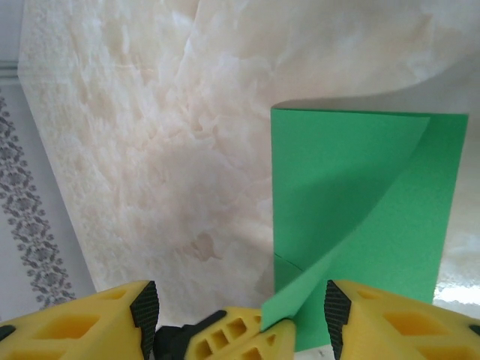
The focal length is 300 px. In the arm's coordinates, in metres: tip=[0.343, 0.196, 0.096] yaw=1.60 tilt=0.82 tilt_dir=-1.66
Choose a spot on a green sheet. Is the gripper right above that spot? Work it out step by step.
Green sheet: pixel (364, 180)
Going straight down, the gripper lands at: (363, 212)
Offset right in the image ≈ -0.002 m
Offset up in the image ≈ 0.016 m
Image right, in the arm's axes = (cos(yaw), sin(yaw)) = (cos(1.60), sin(1.60)) = (-0.029, 1.000)
Image up, in the arm's axes = (-sin(yaw), cos(yaw)) = (-1.000, -0.029)
Move = offset right * image right + offset up * image up = -0.002 * (-0.029, 1.000) + 0.016 * (-1.000, -0.029) = (-0.016, -0.002) m
New position = tip + move = (0.343, 0.196) + (-0.016, -0.002) = (0.327, 0.194) m
Length of the move = sqrt((-0.016)^2 + (-0.002)^2) = 0.016 m
Lined up (within 0.02 m)? 0.016 < 0.02, so yes
